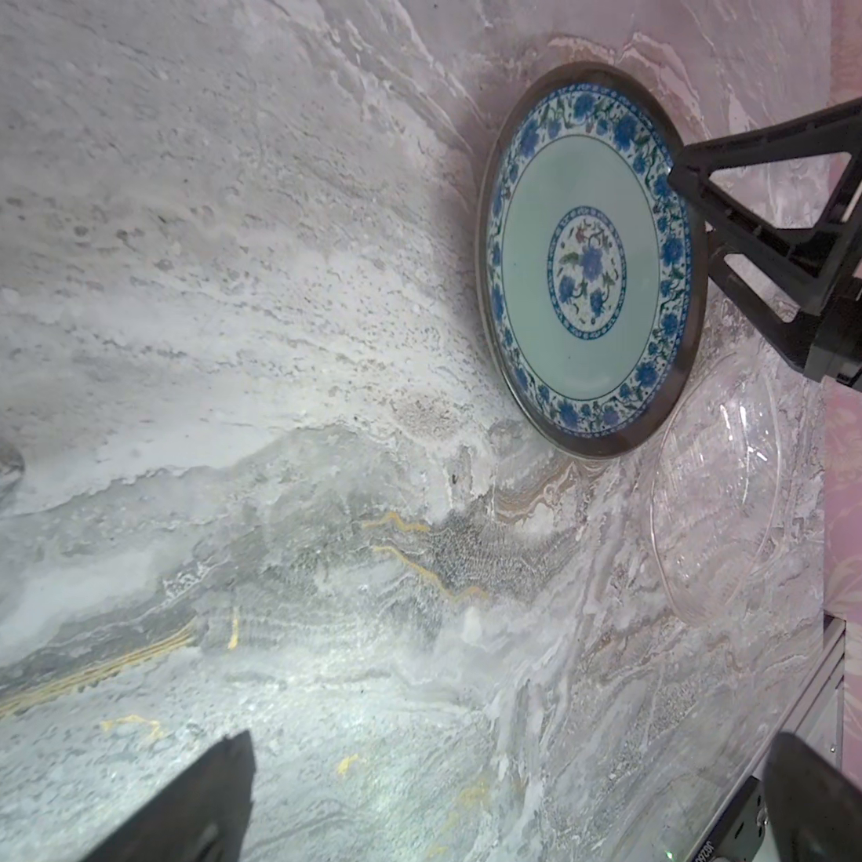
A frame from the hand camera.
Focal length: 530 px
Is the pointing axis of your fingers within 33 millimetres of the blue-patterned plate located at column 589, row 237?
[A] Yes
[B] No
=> B
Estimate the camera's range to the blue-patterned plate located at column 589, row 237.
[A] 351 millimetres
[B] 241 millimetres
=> B
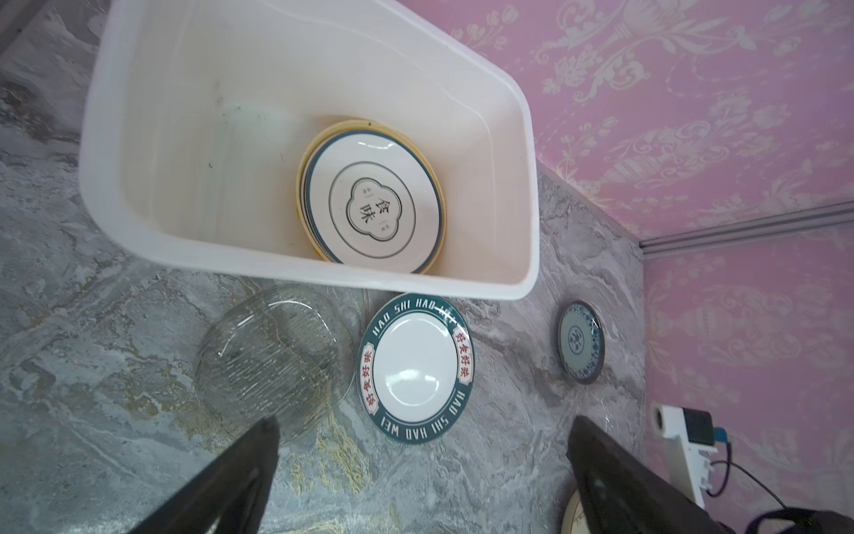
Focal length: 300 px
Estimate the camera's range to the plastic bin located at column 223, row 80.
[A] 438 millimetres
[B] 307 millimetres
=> B
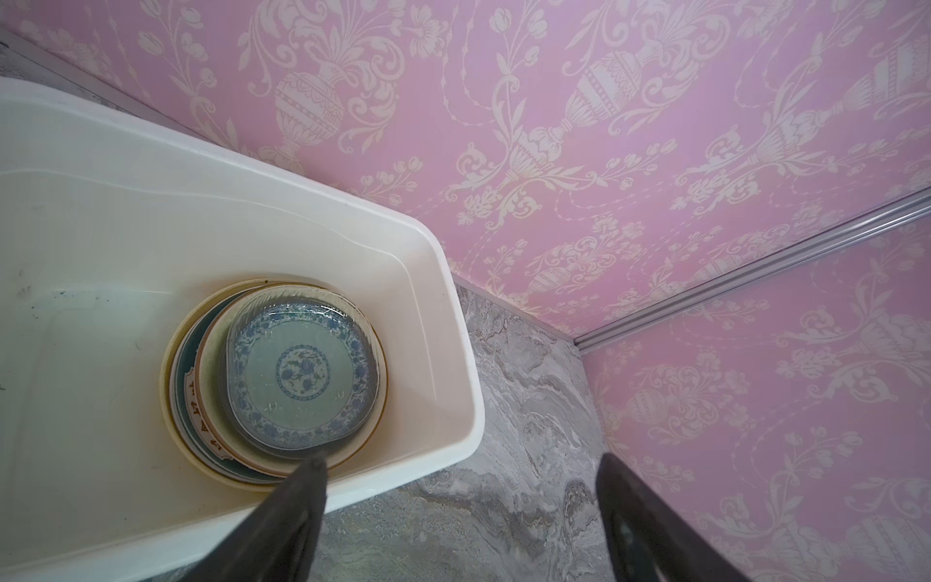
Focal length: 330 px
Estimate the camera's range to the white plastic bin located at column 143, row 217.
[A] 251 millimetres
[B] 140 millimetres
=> A
